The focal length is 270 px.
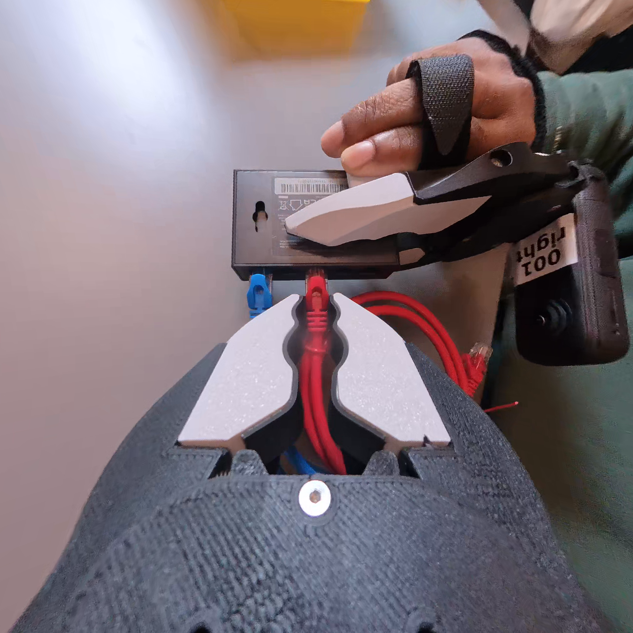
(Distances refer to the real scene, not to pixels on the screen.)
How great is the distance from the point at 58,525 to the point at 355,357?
0.157m

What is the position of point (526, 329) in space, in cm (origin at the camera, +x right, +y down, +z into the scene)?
(12.5, 0.8, 15.8)

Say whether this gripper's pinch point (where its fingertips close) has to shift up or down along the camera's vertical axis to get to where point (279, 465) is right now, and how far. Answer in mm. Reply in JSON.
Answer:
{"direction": "down", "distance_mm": 101}

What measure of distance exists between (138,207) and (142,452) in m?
0.155

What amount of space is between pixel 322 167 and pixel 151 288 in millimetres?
166

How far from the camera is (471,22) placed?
0.404m

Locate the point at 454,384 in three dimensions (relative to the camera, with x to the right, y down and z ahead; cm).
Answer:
(4.1, 2.0, 7.9)

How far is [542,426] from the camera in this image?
0.209 meters

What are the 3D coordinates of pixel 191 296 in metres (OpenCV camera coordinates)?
(-0.077, -0.012, 0.164)

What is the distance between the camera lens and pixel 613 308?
129 mm

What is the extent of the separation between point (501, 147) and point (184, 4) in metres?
0.259

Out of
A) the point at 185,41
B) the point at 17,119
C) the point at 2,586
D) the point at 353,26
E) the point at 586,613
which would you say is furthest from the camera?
the point at 353,26

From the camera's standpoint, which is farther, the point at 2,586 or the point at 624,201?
the point at 624,201

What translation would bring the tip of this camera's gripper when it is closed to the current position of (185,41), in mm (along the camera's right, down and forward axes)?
(-96, -193, 51)

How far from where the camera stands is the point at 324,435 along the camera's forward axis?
5.07 inches

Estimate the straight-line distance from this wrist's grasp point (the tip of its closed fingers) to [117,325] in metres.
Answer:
0.109

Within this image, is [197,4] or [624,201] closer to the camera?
[197,4]

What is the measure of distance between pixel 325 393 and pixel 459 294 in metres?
0.180

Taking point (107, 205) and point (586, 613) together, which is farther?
point (107, 205)

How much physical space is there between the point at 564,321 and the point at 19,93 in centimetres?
31.8

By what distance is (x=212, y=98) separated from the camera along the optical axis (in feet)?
0.643

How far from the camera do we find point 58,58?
15.8cm

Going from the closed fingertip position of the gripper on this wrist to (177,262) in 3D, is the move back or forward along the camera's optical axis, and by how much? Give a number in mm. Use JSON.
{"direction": "forward", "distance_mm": 20}

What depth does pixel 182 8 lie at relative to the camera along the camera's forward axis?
7.85 inches

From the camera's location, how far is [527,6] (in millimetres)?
625

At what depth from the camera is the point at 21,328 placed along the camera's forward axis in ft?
0.422

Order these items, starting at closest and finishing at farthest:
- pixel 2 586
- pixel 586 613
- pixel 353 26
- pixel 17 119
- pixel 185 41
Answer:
pixel 586 613 → pixel 2 586 → pixel 17 119 → pixel 185 41 → pixel 353 26
